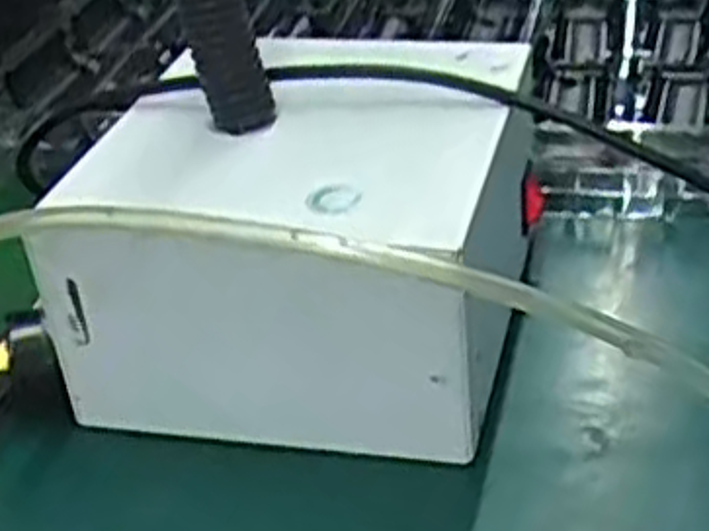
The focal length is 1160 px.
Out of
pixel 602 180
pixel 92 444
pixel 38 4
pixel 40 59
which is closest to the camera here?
pixel 92 444

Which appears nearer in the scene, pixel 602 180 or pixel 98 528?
pixel 98 528

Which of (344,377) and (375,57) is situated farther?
(375,57)

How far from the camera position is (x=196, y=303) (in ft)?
1.474

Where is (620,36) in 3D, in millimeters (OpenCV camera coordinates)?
(166, -144, 718)

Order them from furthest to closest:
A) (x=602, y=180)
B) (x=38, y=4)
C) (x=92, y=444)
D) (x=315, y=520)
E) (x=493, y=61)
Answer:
(x=38, y=4)
(x=602, y=180)
(x=493, y=61)
(x=92, y=444)
(x=315, y=520)

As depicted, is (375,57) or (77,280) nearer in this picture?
(77,280)

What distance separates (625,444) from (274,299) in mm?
152

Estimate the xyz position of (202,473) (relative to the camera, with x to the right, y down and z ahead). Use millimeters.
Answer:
(-61, 83, 468)

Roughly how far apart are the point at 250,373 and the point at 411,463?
2.87 inches

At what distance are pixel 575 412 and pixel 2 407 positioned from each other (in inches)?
9.42

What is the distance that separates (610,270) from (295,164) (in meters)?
0.202

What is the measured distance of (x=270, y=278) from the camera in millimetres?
430

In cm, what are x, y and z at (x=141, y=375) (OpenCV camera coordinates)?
(-8.6, 4.5, 47.5)

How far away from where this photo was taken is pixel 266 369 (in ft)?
1.499

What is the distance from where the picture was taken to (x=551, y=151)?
0.606m

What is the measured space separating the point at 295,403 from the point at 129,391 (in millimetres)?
71

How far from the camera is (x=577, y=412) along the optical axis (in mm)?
466

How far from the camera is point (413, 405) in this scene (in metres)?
0.447

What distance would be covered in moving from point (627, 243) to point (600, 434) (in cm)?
16.6

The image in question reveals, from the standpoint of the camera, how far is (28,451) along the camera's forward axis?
1.590 ft

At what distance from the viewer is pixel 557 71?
2.248 feet

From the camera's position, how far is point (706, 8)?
2.474 feet
